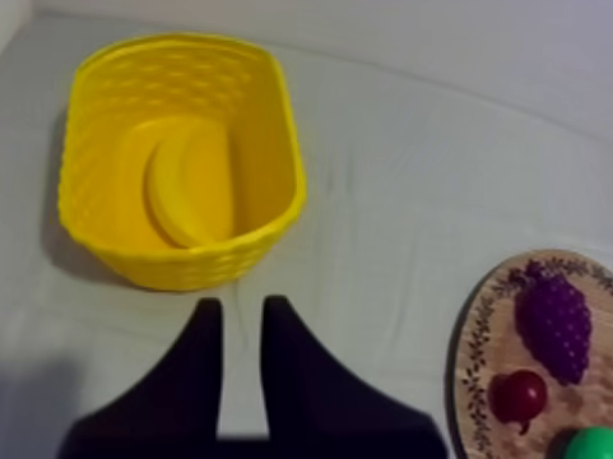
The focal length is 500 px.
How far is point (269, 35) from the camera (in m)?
0.624
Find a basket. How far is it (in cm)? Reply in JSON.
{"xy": [176, 263], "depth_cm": 36.6}
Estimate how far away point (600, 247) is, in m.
0.518
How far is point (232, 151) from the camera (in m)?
0.532
